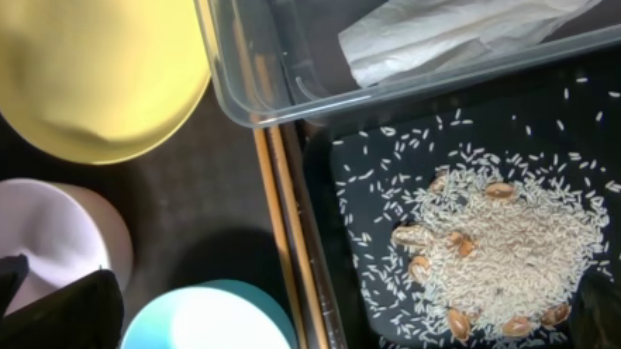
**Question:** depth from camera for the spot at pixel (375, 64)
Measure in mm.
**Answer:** 268 mm.

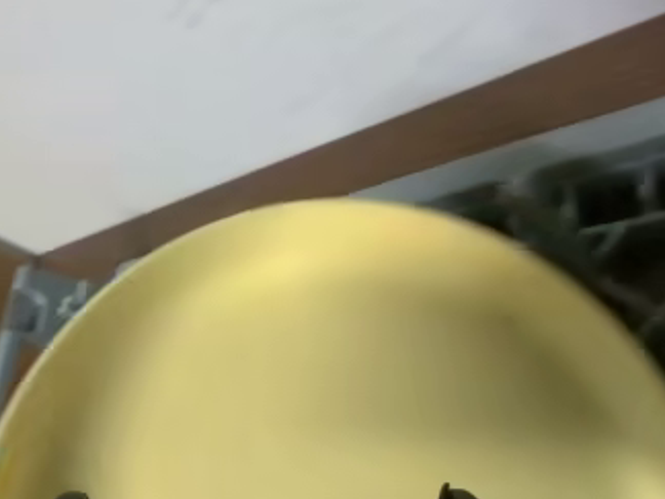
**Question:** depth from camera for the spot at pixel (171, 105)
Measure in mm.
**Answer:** 412 mm.

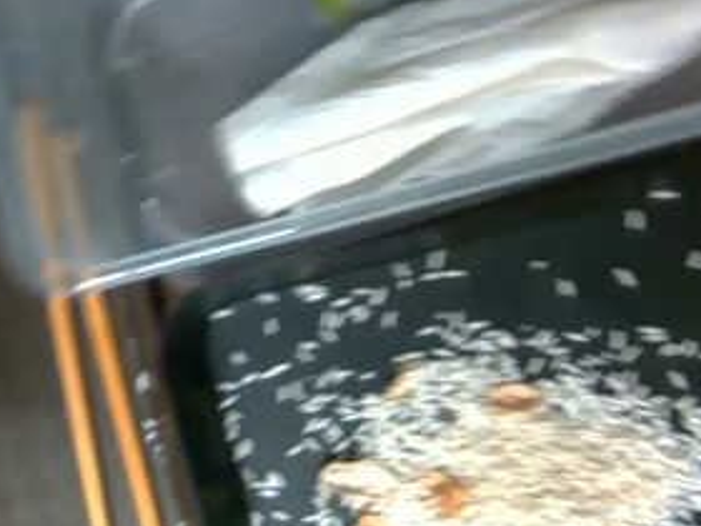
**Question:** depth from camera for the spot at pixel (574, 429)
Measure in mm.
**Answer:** 306 mm.

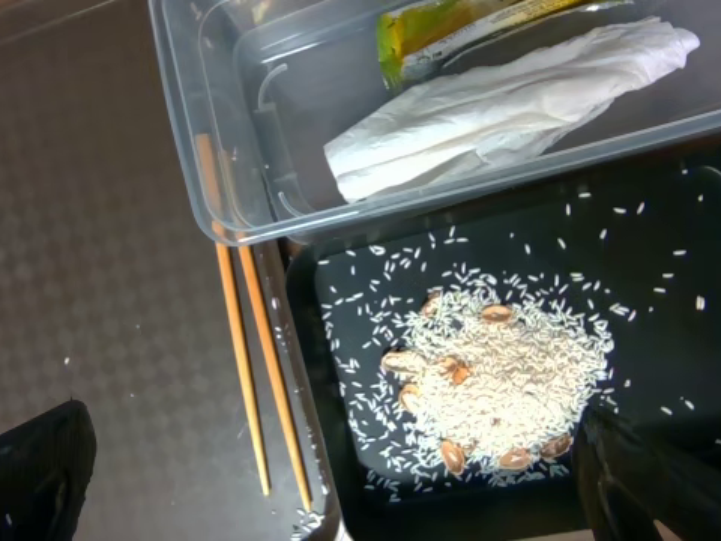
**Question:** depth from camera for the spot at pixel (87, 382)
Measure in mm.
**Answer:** 329 mm.

